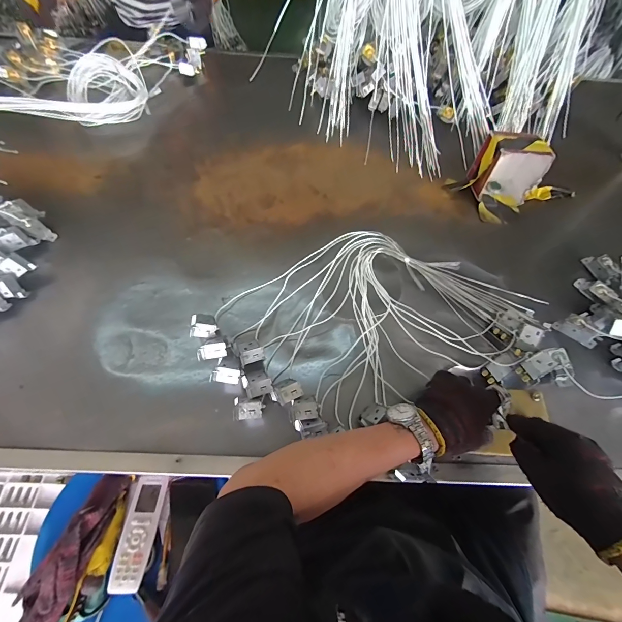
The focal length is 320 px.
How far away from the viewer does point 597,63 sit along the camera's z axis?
1441 mm

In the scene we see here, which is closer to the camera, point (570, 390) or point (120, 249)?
point (570, 390)

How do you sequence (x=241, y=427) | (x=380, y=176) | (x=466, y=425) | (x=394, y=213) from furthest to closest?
(x=380, y=176) > (x=394, y=213) > (x=241, y=427) > (x=466, y=425)

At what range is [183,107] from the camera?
88.0 centimetres

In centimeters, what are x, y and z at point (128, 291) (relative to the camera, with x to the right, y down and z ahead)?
(-32.9, -3.4, 58.3)

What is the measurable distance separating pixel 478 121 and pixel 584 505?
0.786 m

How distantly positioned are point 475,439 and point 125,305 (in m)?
0.585

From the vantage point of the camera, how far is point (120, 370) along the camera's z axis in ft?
1.709

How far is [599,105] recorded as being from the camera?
87.8 centimetres

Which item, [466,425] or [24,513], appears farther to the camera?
[24,513]

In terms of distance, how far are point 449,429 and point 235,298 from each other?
40.1cm

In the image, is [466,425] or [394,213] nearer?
[466,425]

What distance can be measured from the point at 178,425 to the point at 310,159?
0.640m

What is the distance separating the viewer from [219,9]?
2026mm

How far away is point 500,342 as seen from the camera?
1.832 feet

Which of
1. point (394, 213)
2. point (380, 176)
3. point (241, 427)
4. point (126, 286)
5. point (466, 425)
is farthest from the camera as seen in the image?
point (380, 176)

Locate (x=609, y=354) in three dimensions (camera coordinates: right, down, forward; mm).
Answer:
(517, 76, 559)

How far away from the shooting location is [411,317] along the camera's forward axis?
0.551 m

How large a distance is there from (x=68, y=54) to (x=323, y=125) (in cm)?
74.7

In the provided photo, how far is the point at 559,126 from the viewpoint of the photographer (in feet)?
2.465

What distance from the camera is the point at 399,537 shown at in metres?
0.435

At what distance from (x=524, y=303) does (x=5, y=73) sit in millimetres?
1277

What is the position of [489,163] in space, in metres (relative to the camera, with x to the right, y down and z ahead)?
(0.371, -0.308, 0.674)
